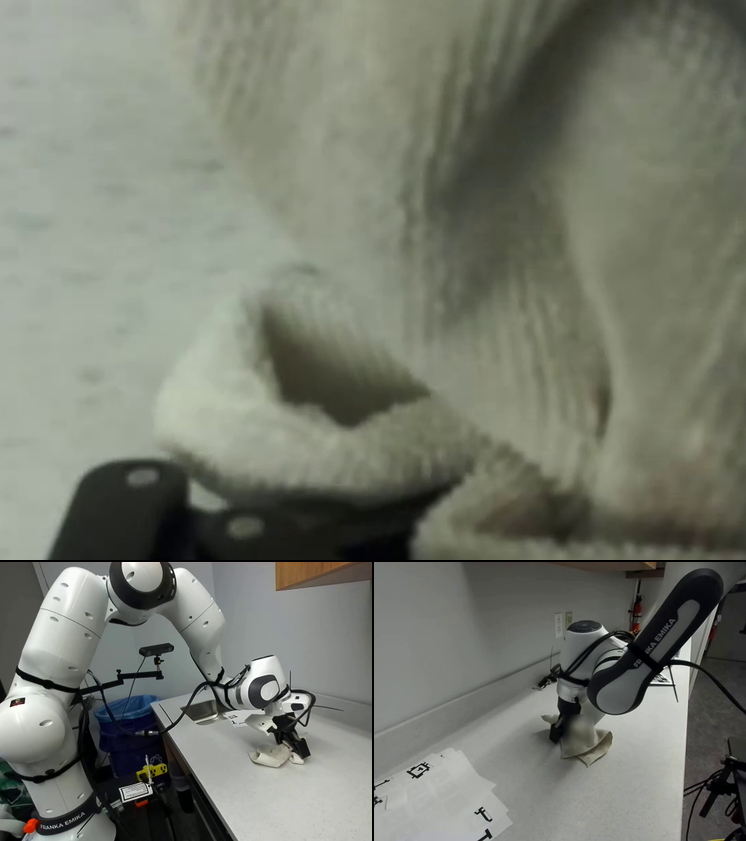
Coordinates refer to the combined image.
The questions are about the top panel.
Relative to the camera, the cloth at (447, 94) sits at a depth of 4.1 inches.
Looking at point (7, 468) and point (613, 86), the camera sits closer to point (613, 86).
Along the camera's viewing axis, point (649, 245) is 4.2 inches out.
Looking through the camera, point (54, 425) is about 6.4 inches away.
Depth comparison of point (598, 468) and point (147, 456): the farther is point (147, 456).
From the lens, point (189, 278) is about 5.7 inches away.
